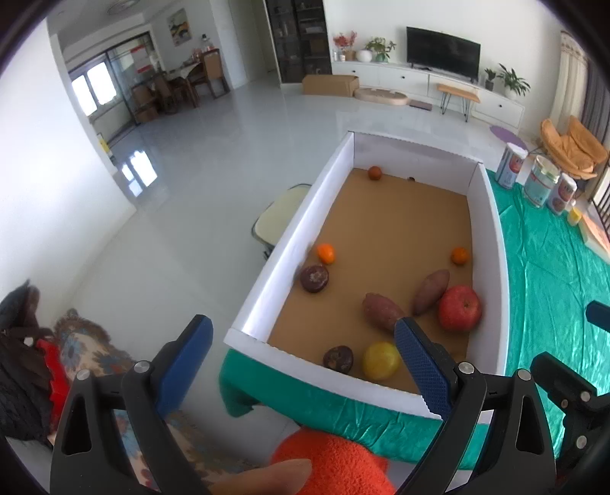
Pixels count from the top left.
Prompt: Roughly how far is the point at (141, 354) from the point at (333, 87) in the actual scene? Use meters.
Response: About 2.95 m

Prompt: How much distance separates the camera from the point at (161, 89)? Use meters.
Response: About 2.76 m

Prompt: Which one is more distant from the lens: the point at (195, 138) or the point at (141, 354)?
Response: The point at (195, 138)

